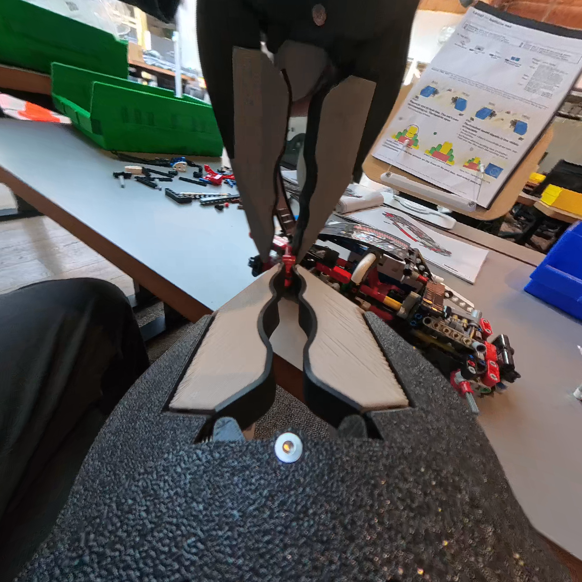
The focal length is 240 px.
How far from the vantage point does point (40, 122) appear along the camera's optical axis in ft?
1.647

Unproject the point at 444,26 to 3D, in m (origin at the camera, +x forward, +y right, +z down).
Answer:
(4.477, 2.821, -4.849)

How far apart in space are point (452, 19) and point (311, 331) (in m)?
7.181

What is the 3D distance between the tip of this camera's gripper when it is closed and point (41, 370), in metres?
0.307

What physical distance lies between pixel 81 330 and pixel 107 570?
36.3cm

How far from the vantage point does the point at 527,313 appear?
337 millimetres

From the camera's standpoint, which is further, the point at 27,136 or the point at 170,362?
the point at 27,136

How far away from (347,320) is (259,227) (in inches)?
3.08

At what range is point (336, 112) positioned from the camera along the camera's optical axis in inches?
4.57

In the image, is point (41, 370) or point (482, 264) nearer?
point (41, 370)

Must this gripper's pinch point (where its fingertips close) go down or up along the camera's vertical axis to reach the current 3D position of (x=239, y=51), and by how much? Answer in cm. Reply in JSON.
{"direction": "up", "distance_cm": 8.3}

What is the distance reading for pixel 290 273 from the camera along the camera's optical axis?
0.142 metres

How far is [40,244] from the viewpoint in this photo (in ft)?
4.041

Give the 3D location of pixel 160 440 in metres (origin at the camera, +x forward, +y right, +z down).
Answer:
(0.056, -0.030, 0.034)

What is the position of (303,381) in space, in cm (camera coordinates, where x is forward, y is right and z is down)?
(7.9, 0.4, 2.9)

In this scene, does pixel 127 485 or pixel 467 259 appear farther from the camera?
pixel 467 259

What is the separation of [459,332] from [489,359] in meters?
0.031

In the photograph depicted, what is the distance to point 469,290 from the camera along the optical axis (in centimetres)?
35.5

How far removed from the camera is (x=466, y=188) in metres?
0.540

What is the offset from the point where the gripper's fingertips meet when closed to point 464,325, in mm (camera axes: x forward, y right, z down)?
(63, 154, 44)

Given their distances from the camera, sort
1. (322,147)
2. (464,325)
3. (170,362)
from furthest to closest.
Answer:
(464,325) → (322,147) → (170,362)

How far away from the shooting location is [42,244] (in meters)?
1.237

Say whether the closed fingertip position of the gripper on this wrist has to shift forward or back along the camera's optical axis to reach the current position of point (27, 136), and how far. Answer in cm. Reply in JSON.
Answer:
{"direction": "forward", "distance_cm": 26.5}

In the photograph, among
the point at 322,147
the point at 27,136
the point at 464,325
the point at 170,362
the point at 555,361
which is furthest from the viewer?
the point at 27,136

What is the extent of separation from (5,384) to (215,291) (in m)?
0.229

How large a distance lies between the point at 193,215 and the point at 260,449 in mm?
340

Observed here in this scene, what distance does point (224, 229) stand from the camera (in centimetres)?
32.4
